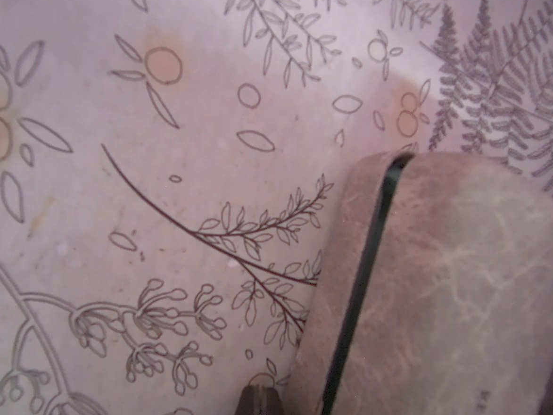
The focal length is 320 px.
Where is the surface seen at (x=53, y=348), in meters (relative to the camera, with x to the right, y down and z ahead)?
(-0.055, 0.032, 0.075)

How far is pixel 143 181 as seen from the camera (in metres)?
0.080

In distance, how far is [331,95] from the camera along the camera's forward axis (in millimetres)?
98

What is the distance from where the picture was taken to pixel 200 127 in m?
0.084

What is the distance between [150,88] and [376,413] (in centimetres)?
8.9

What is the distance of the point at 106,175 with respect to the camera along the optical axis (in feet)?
0.251

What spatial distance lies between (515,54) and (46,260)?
170mm

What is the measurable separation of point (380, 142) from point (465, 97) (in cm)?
4.1

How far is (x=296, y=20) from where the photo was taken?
91 millimetres

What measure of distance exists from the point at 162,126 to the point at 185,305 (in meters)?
0.046

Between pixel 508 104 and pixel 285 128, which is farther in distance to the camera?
pixel 508 104

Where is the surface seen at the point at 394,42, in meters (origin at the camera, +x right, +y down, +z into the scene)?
(0.038, -0.050, 0.105)

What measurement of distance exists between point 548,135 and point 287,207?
0.125 meters

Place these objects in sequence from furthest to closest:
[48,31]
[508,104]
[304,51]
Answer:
1. [508,104]
2. [304,51]
3. [48,31]

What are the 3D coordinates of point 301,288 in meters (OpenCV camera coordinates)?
(0.008, 0.024, 0.100)

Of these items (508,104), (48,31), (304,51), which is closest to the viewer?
(48,31)

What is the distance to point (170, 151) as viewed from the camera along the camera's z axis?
0.081 metres

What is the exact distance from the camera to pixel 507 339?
0.261 ft

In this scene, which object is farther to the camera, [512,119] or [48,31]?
[512,119]

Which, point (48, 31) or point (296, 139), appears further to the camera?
point (296, 139)

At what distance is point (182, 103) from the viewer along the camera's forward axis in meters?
0.082

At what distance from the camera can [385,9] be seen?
0.335ft
